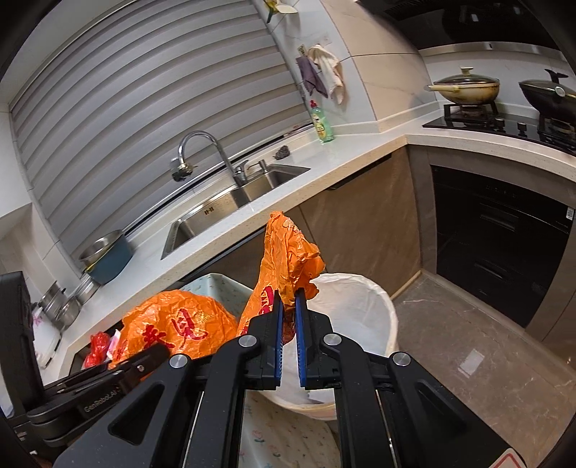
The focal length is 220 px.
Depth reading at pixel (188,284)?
approx. 56.5cm
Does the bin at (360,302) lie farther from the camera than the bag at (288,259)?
yes
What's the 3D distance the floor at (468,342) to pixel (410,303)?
approx. 38.7cm
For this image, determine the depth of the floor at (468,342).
approx. 68.0cm
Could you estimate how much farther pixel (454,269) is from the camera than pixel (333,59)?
approx. 14.5cm
